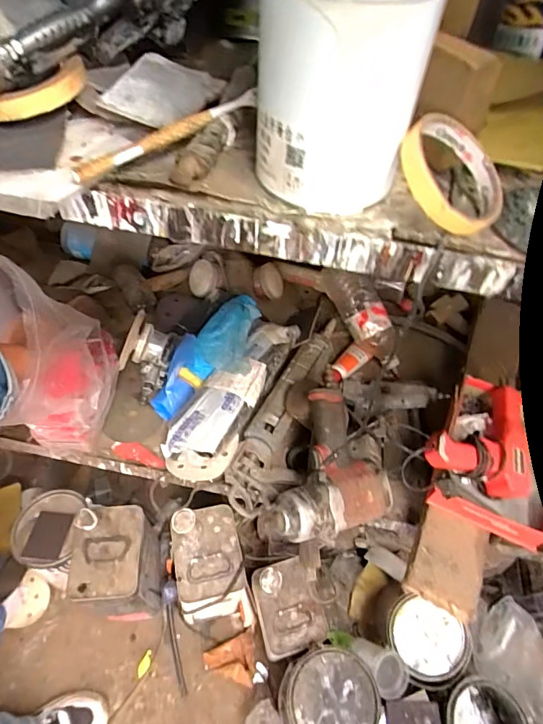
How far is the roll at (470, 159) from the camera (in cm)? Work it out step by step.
Opposite edges: (416, 121), (488, 227)
Actual size ≈ 9.1 cm
Apparent size = √((488 - 416)² + (227 - 121)²) = 128 px
Focal length ≈ 440 px
Depth = focal length · actual size / apparent size = 440 · 9.1 / 128 = 31.3 cm
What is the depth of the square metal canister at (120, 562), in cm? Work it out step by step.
Opposite edges: (115, 506), (115, 620)
Actual size ≈ 24.0 cm
Apparent size = 620 - 506 = 114 px
Depth = focal length · actual size / apparent size = 440 · 24.0 / 114 = 92.6 cm
